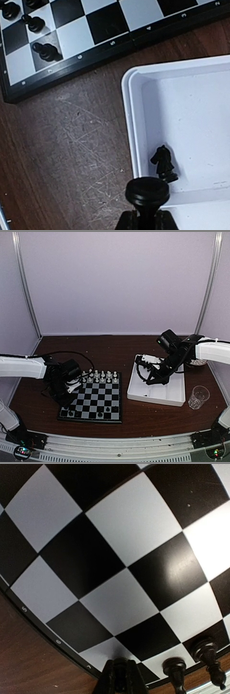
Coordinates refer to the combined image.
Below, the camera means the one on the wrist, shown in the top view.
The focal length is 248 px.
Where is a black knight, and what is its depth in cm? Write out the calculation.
Position in the image: (162, 164)
Opposite edges: (157, 149), (173, 181)
Size in pixels = √((173 − 157)² + (181 − 149)²) = 36 px
Actual size ≈ 2.9 cm
Depth = focal length × actual size / size in pixels = 248 × 2.9 / 36 = 20.0 cm
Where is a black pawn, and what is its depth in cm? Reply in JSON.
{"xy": [147, 194], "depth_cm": 7.8}
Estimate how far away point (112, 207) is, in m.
0.21
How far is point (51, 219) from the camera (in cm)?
21.6
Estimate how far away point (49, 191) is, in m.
0.22
